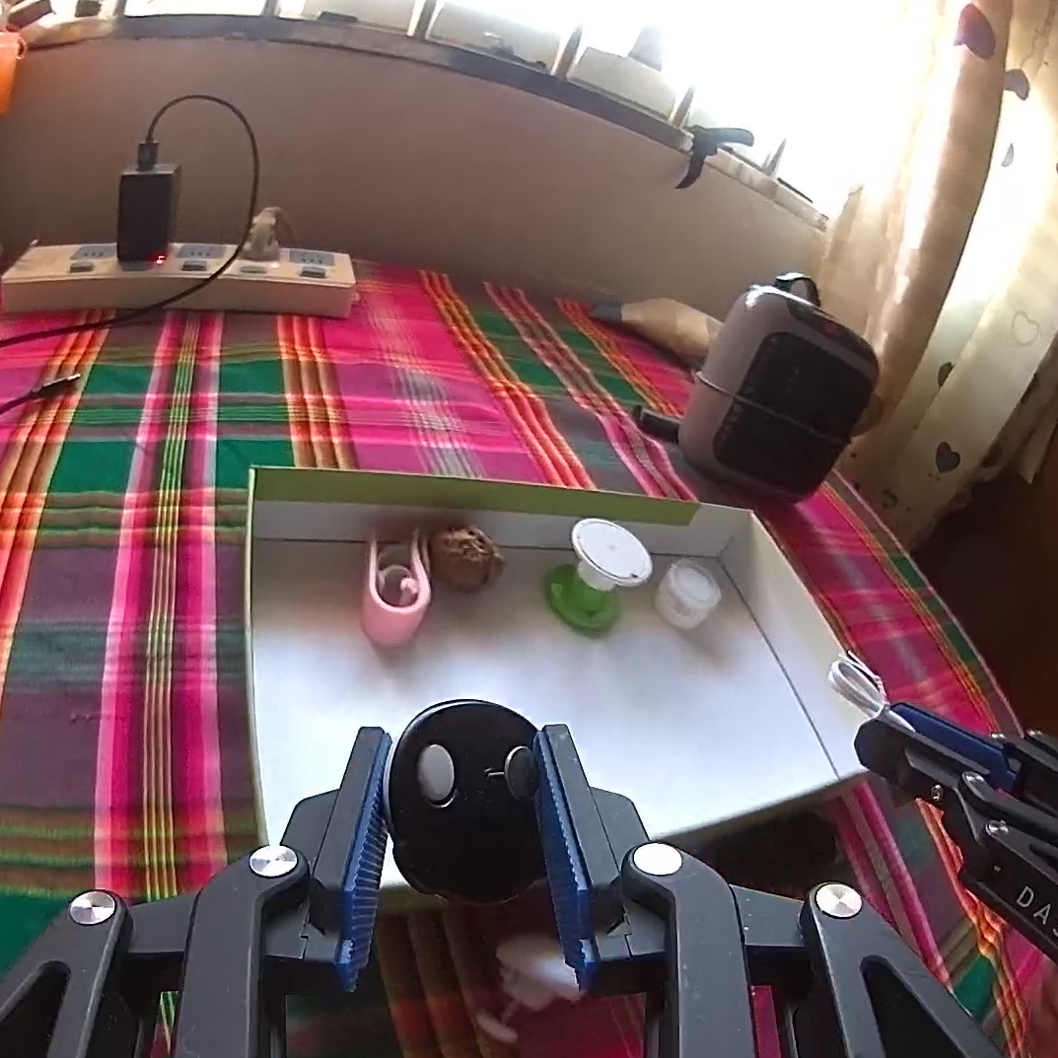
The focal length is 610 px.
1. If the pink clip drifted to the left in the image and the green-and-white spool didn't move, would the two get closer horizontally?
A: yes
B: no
B
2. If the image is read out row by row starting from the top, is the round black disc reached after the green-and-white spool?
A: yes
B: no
A
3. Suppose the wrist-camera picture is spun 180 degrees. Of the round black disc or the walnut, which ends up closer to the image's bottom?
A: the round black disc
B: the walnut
B
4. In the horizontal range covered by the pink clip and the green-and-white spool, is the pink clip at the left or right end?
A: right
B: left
B
